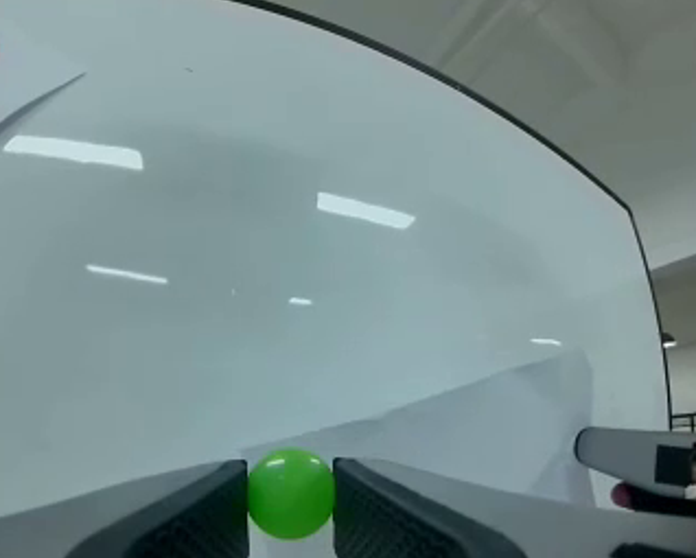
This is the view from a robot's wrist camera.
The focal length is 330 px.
- the whiteboard at <434, 331> distance to camera: 26 centimeters
- depth at the spot at pixel <548, 97>: 213 centimeters
- the whiteboard at <434, 331> → the spot at pixel <548, 97> length: 271 centimeters
- distance from the spot at pixel <99, 432> to the spot at pixel <106, 101>: 23 centimeters
- the spot at pixel <259, 254> distance from lens: 21 centimeters
